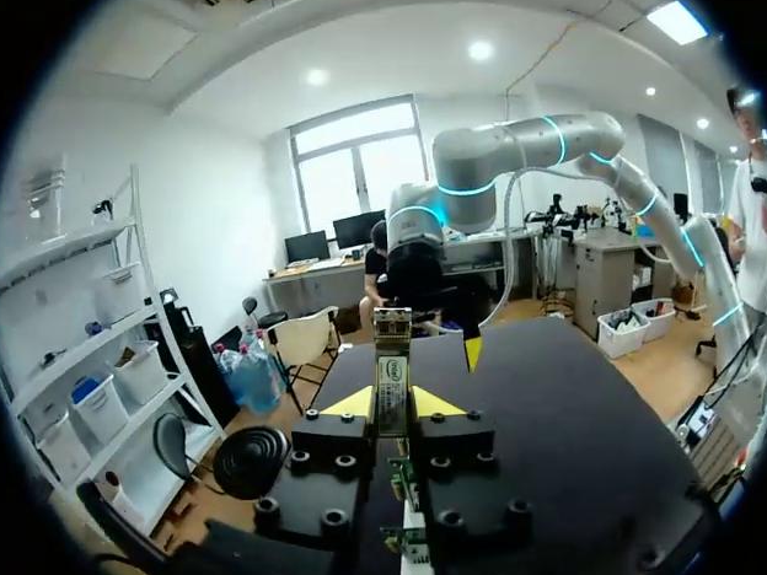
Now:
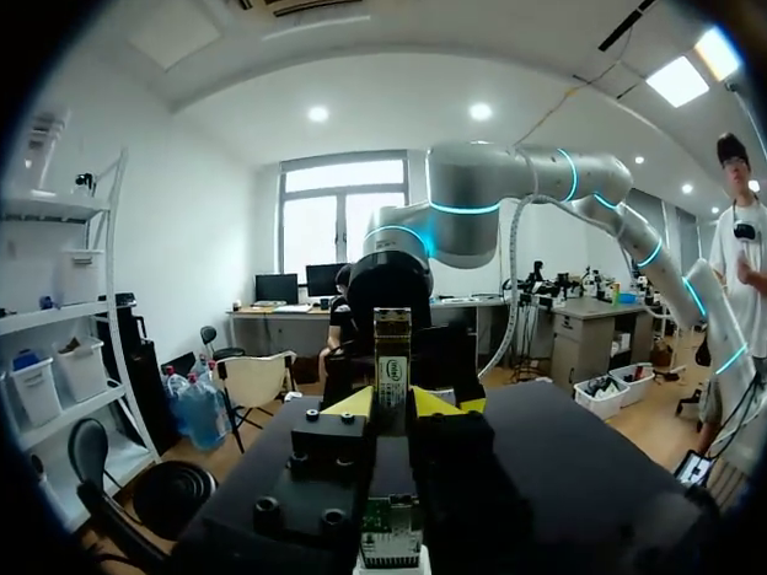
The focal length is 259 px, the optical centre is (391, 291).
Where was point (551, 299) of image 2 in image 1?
[571, 231]
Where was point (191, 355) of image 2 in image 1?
[236, 329]
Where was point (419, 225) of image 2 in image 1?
[432, 202]
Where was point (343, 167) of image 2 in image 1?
[351, 121]
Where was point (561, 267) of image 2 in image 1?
[580, 198]
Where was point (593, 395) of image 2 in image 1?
[615, 327]
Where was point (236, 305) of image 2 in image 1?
[271, 271]
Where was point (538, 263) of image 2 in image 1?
[557, 196]
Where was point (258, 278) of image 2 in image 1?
[287, 241]
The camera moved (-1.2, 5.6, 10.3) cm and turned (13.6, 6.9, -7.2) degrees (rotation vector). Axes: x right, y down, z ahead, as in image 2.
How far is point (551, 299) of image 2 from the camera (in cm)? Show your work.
Same point in image 1: (571, 231)
Lens distortion: too large to triangulate
Estimated depth ≈ 181.9 cm
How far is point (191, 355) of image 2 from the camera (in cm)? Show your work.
Same point in image 1: (236, 329)
Lens distortion: too large to triangulate
Estimated depth ≈ 176.4 cm
